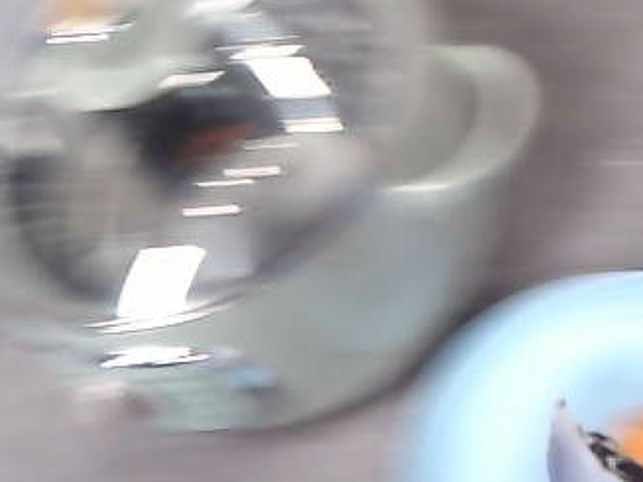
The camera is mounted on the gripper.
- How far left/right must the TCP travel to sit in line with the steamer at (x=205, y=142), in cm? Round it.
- It's 3 centimeters to the left.
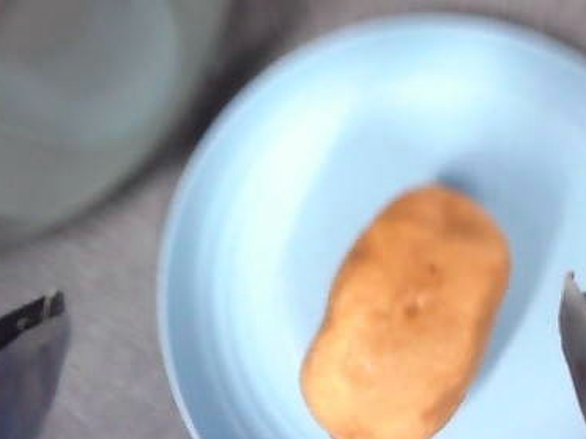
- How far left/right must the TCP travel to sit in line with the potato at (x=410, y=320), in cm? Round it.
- It's 3 centimeters to the right.
